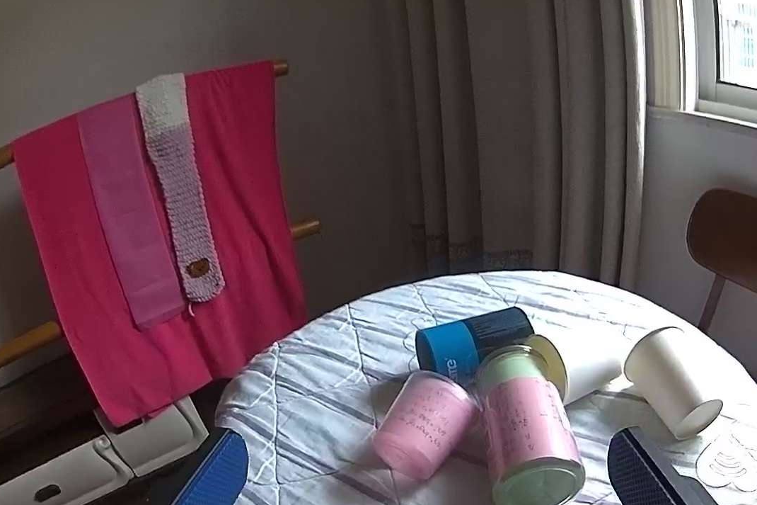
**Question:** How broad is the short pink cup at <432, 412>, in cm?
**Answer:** Best guess: 6.0cm.

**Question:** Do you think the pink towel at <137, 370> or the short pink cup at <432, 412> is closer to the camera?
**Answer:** Closer: the short pink cup

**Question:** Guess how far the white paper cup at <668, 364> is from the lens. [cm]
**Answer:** 33.5cm or so.

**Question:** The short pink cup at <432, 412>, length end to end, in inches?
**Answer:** It measures roughly 3.4in.

